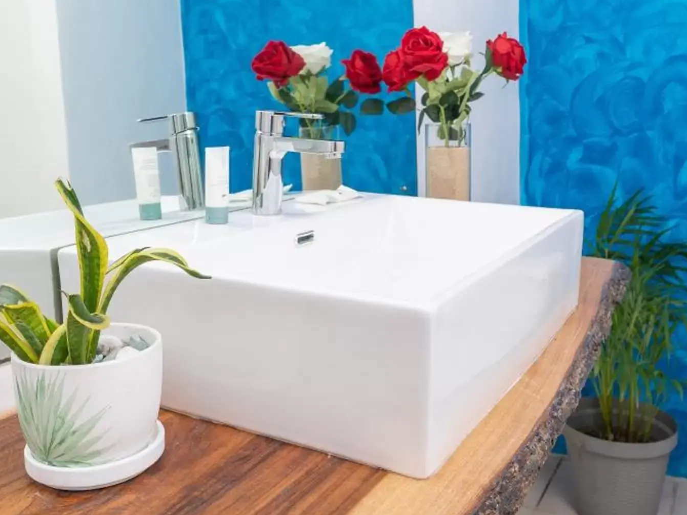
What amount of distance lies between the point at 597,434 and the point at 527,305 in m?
1.42

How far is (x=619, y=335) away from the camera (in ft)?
6.54

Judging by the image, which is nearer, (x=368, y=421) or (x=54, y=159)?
(x=368, y=421)

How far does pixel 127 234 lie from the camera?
109 cm

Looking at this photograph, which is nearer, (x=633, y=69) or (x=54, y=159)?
(x=54, y=159)

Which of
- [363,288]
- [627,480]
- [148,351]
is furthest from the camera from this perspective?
[627,480]

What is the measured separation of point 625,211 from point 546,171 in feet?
0.95

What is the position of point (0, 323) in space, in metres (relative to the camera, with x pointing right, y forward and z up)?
(-0.31, 0.69, -0.06)

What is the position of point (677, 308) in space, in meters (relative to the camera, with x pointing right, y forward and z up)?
(0.96, 2.20, -0.14)

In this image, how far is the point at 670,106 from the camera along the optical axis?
84.0 inches

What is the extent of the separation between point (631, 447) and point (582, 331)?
3.44ft

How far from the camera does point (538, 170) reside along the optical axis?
92.8 inches

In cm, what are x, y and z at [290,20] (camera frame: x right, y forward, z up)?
(-9, 132, 42)

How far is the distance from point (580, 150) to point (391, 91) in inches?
38.9

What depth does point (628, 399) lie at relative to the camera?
220 centimetres

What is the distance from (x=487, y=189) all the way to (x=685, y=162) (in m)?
0.62

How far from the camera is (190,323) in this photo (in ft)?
2.74

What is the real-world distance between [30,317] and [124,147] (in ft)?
1.39

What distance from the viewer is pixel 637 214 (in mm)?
2181

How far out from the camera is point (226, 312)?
80cm

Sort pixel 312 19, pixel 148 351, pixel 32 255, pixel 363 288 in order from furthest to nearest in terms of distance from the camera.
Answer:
pixel 312 19 > pixel 363 288 > pixel 32 255 > pixel 148 351

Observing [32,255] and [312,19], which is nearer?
[32,255]

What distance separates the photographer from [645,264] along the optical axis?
6.97 feet
